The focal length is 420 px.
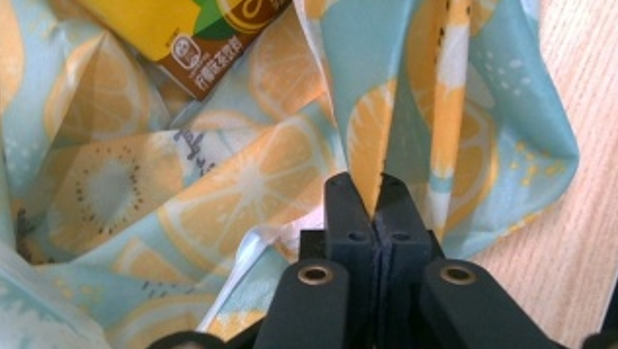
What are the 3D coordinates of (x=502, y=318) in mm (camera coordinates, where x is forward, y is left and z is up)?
(60, -28, -21)

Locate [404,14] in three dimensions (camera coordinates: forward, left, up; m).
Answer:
(0.084, -0.019, 0.032)

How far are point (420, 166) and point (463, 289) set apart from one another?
0.05m

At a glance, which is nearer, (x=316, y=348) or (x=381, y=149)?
(x=316, y=348)

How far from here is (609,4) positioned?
5.32 inches

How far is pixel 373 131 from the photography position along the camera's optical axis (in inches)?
3.65

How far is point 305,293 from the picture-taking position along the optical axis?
0.222 ft

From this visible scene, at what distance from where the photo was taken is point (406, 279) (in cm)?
7.9

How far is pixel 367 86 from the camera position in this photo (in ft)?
0.30

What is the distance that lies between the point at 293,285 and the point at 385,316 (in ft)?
0.08

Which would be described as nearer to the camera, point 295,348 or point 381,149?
point 295,348

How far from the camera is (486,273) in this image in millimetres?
71

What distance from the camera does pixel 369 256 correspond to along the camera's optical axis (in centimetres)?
7.9

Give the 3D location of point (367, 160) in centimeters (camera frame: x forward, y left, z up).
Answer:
(9.5, -1.3, 0.3)

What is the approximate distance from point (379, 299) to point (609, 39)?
0.12 meters

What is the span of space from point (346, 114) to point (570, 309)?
0.09m

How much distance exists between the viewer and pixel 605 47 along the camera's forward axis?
0.13 metres

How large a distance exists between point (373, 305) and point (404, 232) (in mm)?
16

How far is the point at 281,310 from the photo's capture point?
64 mm
